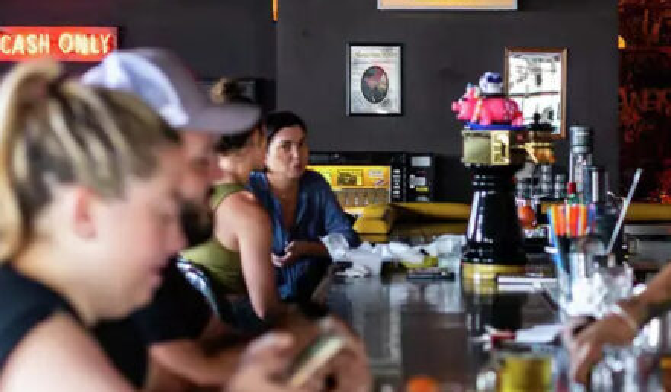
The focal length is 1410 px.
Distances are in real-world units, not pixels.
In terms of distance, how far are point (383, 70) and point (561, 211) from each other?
679 cm

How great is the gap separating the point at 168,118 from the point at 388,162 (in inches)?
352

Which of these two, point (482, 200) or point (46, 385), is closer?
point (46, 385)

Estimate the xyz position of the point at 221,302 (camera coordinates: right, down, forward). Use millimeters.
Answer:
(-362, 343, 4598)

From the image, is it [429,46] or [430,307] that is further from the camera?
[429,46]

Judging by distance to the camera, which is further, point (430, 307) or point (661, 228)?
point (661, 228)

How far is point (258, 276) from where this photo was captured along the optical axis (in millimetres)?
4432

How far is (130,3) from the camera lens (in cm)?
1323

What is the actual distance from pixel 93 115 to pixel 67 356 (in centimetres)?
31

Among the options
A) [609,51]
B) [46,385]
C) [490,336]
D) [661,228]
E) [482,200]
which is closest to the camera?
[46,385]

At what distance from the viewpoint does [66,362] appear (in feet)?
4.93

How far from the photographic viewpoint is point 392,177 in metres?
10.9

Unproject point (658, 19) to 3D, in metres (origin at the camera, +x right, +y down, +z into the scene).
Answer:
(3.43, -1.89, 14.81)

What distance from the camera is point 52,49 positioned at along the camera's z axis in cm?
1322

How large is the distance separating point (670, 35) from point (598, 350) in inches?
512

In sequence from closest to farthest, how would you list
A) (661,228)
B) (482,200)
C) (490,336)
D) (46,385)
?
(46,385) → (490,336) → (482,200) → (661,228)

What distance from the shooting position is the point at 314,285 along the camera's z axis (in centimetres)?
541

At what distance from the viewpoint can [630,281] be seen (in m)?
3.17

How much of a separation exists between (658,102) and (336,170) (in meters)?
5.24

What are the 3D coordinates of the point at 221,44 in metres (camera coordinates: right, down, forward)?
(-1.04, -1.39, 13.20)

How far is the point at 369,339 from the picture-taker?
10.7 feet

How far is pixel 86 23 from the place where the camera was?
1324 cm

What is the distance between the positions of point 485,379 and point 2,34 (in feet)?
38.6
